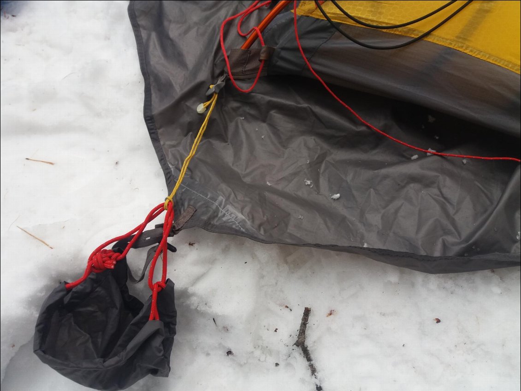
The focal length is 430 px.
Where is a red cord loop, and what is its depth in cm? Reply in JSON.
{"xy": [155, 301], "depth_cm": 48.5}
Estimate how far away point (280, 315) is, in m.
0.571
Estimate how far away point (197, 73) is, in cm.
58.5
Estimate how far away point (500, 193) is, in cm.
56.9
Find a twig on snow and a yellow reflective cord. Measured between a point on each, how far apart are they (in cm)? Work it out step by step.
Twig on snow: at (35, 237), depth ≈ 56.4 cm
Yellow reflective cord: at (192, 150), depth ≈ 55.2 cm
Difference across the image ≈ 23.9 cm
Depth difference = 56.4 - 55.2 = 1.2 cm
Total distance = √(difference across the image² + depth difference²) = √(23.9² + 1.2²) = 23.9 cm
